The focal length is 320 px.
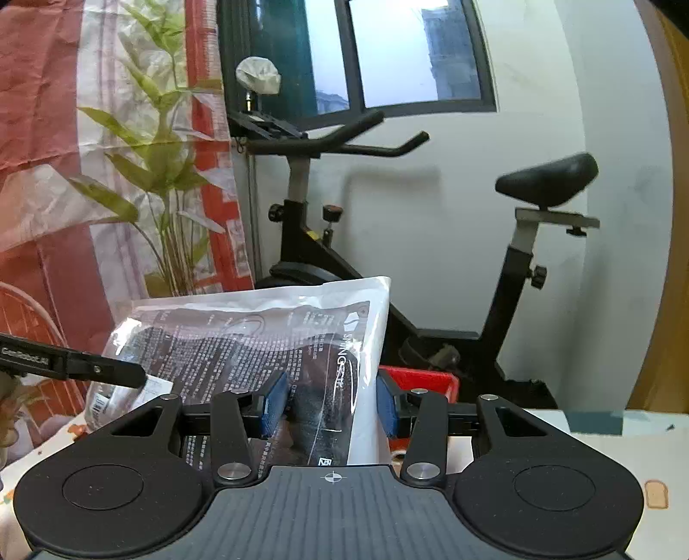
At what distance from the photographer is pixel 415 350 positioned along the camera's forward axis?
24.78 inches

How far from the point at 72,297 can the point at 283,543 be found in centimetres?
58.2

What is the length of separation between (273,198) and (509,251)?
86.9 cm

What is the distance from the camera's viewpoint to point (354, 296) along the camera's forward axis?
167 mm

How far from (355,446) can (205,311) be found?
5.04 inches

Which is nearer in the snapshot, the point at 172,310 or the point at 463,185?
the point at 172,310

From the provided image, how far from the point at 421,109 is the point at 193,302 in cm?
103.8

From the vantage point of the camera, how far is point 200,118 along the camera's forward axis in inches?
23.86

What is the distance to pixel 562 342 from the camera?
86.4cm

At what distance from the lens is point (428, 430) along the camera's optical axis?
2.81 inches

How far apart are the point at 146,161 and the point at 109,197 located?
4.41 inches

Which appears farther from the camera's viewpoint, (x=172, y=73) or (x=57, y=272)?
(x=172, y=73)

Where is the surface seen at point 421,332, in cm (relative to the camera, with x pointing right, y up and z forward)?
(23.5, -8.1, 80.7)

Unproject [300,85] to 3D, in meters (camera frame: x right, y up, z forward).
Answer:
(-0.128, 0.915, 1.133)

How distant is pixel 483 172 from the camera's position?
0.819 meters

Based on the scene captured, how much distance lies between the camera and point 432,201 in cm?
93.0

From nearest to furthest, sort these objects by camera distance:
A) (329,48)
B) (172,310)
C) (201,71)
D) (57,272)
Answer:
1. (172,310)
2. (57,272)
3. (201,71)
4. (329,48)

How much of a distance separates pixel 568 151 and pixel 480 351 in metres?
0.640

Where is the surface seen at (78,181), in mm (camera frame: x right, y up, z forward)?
(-436, 208, 398)

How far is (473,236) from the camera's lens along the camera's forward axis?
0.905 meters

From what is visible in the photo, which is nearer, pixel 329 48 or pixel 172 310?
pixel 172 310

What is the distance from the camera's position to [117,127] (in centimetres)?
44.1

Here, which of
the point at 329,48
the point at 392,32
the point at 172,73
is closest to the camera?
the point at 172,73
